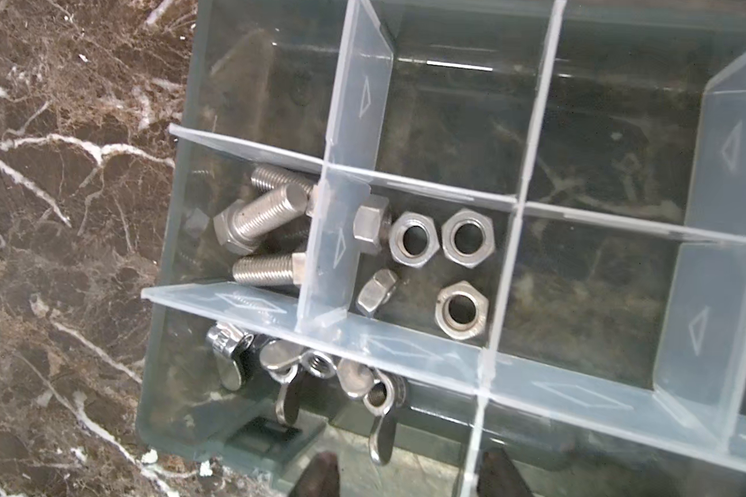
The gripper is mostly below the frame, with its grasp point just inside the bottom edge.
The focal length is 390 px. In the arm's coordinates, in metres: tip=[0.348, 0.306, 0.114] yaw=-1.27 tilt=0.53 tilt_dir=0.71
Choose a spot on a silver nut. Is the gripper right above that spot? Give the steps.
Silver nut: at (462, 300)
Where the gripper would land: (456, 365)
Offset right in the image: about 0.003 m
Offset up in the image: about 0.030 m
Image right, in the arm's axes = (cos(yaw), sin(yaw)) = (cos(-1.27), sin(-1.27)) = (0.296, -0.955)
Image up, in the arm's axes = (-sin(yaw), cos(yaw)) = (0.955, 0.296)
Move = offset right * image right + offset up * image up = 0.003 * (0.296, -0.955) + 0.030 * (0.955, 0.296) = (0.030, 0.006) m
New position = tip + move = (0.348, 0.306) + (0.030, 0.006) = (0.378, 0.312) m
Distance to move = sqrt(0.030^2 + 0.006^2) = 0.031 m
Lined up (within 0.02 m)? 0.031 >= 0.02, so no
